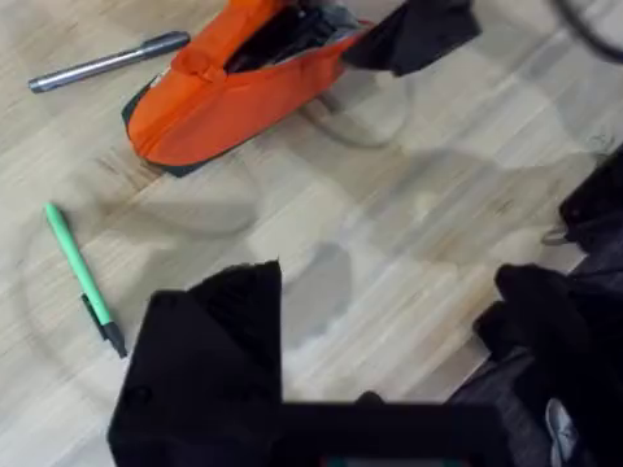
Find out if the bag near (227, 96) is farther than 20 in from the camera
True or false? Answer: false
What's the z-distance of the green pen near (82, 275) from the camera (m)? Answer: about 0.389 m
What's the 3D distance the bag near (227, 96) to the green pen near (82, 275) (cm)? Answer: about 19.3 cm
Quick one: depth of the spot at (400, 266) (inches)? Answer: about 19.5 in
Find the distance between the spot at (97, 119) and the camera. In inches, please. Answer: about 15.9 in
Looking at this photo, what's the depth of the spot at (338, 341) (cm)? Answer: about 46.9 cm
